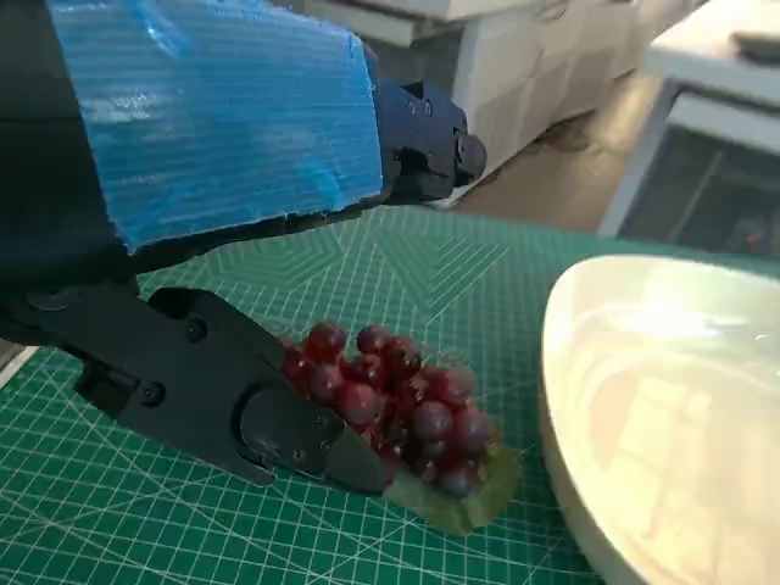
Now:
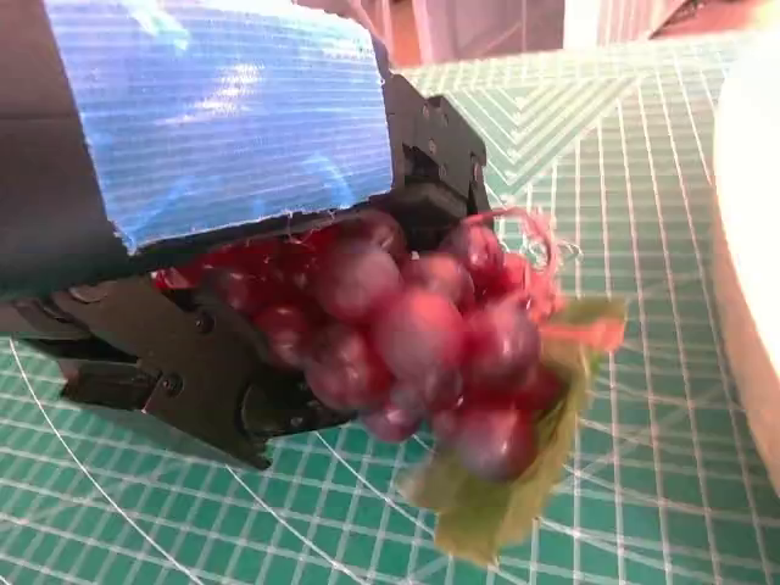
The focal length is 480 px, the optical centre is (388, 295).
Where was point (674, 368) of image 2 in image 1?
[516, 433]
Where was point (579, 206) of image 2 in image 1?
[470, 331]
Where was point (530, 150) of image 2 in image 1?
[441, 286]
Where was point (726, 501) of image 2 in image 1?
[534, 498]
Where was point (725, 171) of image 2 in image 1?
[546, 343]
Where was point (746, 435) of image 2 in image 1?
[545, 468]
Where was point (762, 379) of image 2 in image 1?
[551, 435]
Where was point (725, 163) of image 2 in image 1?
[546, 339]
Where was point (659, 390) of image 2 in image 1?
[508, 444]
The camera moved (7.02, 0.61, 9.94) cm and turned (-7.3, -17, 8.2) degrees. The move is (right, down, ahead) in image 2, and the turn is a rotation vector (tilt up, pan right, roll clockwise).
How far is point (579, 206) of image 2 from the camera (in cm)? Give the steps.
Match in image 1: (470, 331)
Lens distortion: small
Corrected for the turn = (470, 331) rotated by (7.3, 17, -8.2) degrees = (629, 246)
Shift in x = 629 − 579 = 50 px
Pixels from centre = 629 − 388 = 241 px
Depth = (focal length × move right − pixels from centre × move ahead) ÷ shift = (480 × 7.02 − 241 × 9.94) ÷ 50 = (3369.6 − 2395.54) ÷ 50 = 974.06 ÷ 50 = 19.5 cm
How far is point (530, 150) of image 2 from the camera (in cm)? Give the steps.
Match in image 1: (441, 286)
Lens distortion: small
Corrected for the turn = (441, 286) rotated by (7.3, 17, -8.2) degrees = (589, 202)
Shift in x = 589 − 530 = 59 px
Pixels from centre = 589 − 388 = 201 px
Depth = (focal length × move right − pixels from centre × move ahead) ÷ shift = (480 × 7.02 − 201 × 9.94) ÷ 59 = (3369.6 − 1997.94) ÷ 59 = 1371.66 ÷ 59 = 23.2 cm
